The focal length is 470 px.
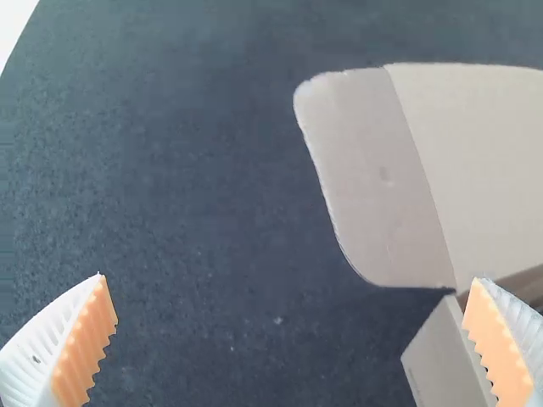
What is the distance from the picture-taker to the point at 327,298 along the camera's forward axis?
0.308 m

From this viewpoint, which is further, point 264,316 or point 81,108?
point 81,108

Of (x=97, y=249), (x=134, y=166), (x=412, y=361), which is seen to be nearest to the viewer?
(x=412, y=361)

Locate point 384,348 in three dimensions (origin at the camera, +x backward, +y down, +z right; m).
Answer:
(-0.288, 0.088, 0.060)

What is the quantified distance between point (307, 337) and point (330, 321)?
0.019m

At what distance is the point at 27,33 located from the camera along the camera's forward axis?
1.627 ft

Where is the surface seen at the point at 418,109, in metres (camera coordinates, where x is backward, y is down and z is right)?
(-0.243, -0.056, 0.069)

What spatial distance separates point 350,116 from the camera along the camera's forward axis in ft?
0.673

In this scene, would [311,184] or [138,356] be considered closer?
[138,356]

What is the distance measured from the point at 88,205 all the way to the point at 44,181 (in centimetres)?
5.7

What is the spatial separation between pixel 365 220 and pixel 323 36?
37.5 cm

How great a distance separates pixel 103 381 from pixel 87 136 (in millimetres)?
225

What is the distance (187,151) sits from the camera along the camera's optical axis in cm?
37.7

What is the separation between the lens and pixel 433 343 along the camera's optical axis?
0.230m

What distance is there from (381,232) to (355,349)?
124mm

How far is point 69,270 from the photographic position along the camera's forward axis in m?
0.301

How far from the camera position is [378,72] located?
0.777 feet

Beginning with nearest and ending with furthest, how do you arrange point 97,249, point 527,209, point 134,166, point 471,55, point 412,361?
point 527,209 → point 412,361 → point 97,249 → point 134,166 → point 471,55

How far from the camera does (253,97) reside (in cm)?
42.3

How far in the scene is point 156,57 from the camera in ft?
1.496

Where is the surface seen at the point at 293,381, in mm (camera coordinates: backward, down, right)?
(-271, 104, 1)

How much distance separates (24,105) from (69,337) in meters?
0.409
